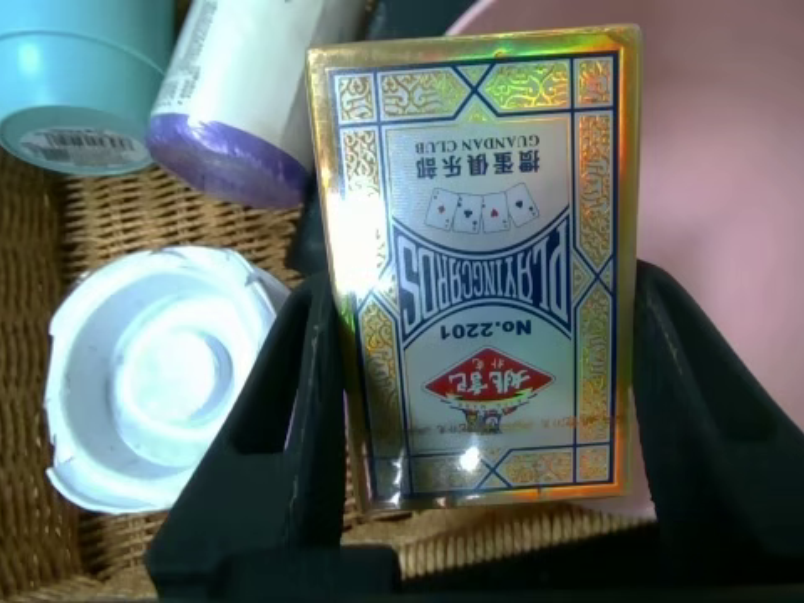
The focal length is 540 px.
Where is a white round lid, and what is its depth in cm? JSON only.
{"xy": [161, 325], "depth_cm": 22.6}
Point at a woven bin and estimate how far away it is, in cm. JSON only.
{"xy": [15, 228], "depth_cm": 23.7}
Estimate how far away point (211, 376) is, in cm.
21.6
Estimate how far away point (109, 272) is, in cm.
21.4
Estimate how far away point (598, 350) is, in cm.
10.5
